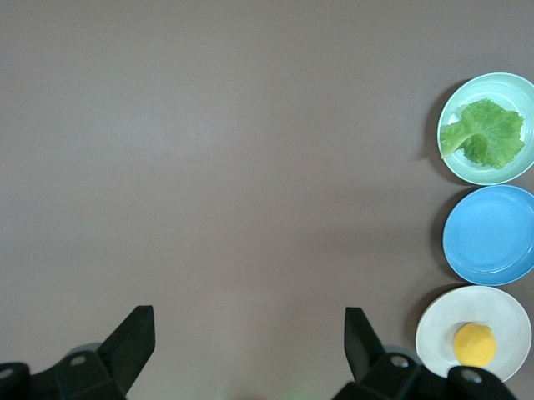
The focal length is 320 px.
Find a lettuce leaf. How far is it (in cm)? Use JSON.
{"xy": [486, 132], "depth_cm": 58.2}
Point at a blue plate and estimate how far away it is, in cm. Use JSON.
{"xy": [488, 232], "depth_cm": 62.8}
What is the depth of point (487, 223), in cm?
62.5
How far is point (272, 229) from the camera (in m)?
0.638
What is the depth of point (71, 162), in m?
0.623
